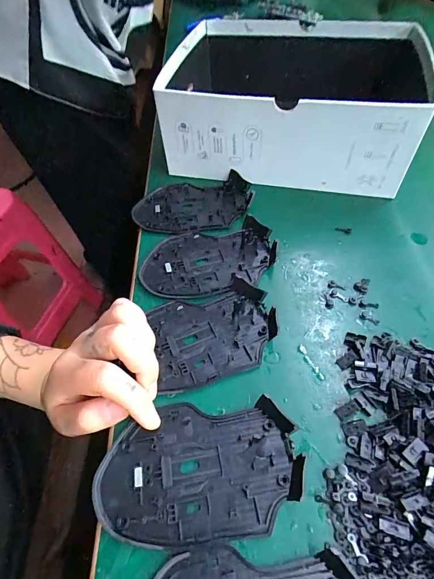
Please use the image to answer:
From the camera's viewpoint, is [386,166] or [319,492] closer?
[319,492]

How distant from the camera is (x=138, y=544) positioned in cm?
17.1

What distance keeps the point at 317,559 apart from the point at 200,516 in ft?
0.203

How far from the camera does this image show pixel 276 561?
0.542 ft

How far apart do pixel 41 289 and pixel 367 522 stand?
1.330m

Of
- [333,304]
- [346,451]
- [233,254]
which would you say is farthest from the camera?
[233,254]

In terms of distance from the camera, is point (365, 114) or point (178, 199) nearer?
point (365, 114)

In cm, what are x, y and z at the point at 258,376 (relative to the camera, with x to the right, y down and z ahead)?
(2.9, 6.0, 23.0)

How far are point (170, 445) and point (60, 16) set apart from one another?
502 millimetres

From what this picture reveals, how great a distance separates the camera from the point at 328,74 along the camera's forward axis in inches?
18.18

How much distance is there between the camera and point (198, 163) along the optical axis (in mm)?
353

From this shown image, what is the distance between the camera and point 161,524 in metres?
0.175

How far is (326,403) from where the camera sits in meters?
0.215

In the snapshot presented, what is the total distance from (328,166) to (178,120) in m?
0.149

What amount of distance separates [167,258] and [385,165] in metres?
0.215

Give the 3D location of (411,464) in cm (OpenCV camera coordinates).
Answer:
(10.8, 9.7, 18.2)

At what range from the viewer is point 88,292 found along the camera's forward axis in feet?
3.373

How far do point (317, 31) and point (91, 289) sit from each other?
86.6cm

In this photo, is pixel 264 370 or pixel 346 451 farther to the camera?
pixel 264 370

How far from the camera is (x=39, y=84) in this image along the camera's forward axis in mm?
454

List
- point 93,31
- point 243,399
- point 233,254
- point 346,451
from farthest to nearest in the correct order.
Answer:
point 93,31 → point 233,254 → point 243,399 → point 346,451

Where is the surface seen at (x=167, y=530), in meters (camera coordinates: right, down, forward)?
(-0.026, 0.128, 0.174)

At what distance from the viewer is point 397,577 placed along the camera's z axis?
6.08 inches
